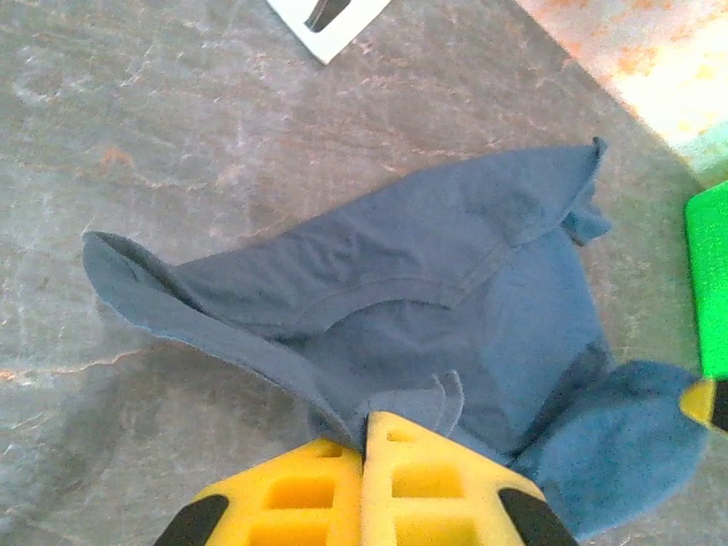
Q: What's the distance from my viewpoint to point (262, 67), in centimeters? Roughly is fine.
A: That's 36 centimeters.
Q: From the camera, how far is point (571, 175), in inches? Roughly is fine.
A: It's about 19 inches away.
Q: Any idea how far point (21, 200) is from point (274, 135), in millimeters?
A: Approximately 177 millimeters.
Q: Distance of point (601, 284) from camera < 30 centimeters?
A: nope
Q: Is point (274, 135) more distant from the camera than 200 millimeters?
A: yep
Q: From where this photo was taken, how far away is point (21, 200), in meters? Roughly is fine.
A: 0.27 meters.
